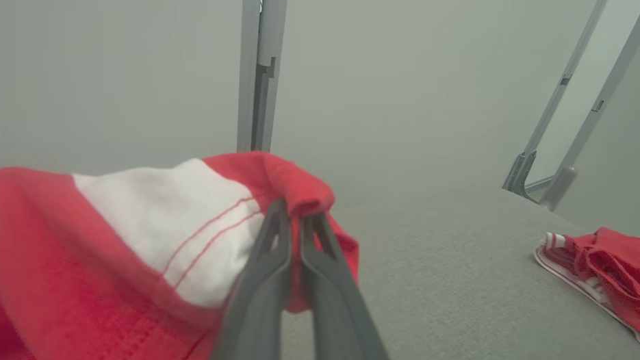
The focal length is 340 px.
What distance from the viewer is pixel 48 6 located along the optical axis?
36.3 centimetres

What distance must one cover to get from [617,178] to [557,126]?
233mm

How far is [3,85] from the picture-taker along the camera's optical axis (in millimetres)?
372

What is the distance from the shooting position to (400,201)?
484mm

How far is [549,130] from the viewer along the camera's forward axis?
43.86 inches

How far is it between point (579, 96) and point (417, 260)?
3.280ft

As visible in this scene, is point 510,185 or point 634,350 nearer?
point 634,350

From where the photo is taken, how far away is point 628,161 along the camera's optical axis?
0.914m

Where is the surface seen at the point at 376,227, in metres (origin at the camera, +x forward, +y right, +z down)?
(0.407, 0.067, 0.057)

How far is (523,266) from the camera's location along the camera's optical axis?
14.93 inches

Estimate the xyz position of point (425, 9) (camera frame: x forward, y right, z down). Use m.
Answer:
(0.662, 0.203, -0.331)

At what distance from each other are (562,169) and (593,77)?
0.916 ft

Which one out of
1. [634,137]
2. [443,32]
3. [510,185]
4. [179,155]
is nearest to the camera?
[179,155]

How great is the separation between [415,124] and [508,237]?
43.3cm

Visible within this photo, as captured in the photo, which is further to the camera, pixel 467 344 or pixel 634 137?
pixel 634 137

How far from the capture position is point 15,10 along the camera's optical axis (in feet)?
1.143

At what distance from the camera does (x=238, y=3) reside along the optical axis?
1.581ft
